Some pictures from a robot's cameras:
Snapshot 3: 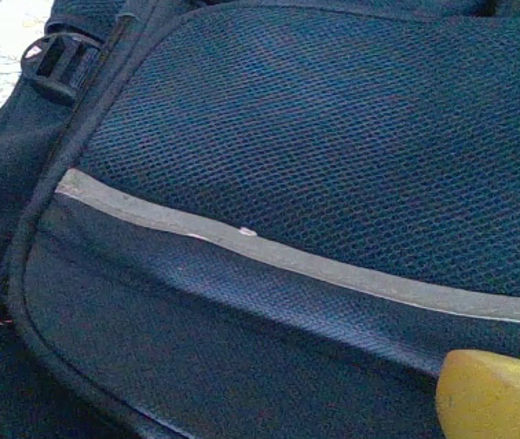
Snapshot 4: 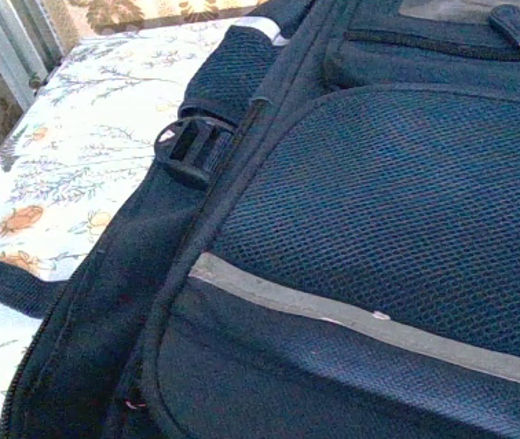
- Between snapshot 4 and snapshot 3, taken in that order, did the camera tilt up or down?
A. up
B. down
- B
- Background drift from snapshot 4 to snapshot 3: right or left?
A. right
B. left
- B
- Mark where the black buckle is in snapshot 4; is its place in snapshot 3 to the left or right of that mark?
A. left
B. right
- A
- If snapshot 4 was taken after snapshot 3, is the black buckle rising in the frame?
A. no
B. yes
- A
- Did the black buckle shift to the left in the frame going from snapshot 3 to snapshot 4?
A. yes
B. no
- B
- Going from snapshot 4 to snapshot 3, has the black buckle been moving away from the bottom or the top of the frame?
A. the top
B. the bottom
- B
